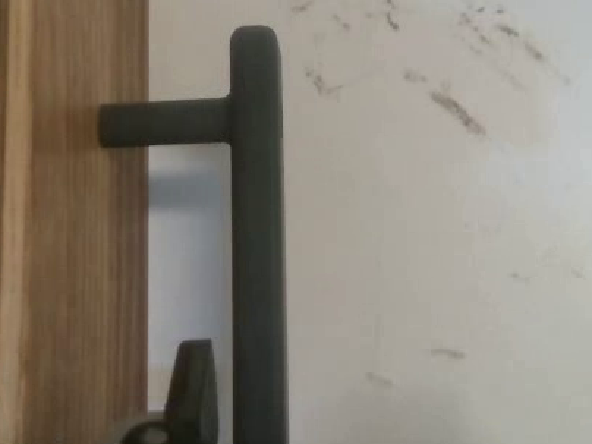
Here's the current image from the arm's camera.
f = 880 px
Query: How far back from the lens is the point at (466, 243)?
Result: Roughly 31 cm from the viewpoint.
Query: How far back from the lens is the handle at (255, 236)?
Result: Roughly 25 cm from the viewpoint.
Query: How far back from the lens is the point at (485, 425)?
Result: Roughly 30 cm from the viewpoint.
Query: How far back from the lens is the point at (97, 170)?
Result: Roughly 26 cm from the viewpoint.
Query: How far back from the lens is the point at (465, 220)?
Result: Roughly 31 cm from the viewpoint.
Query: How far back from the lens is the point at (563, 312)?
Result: Roughly 31 cm from the viewpoint.
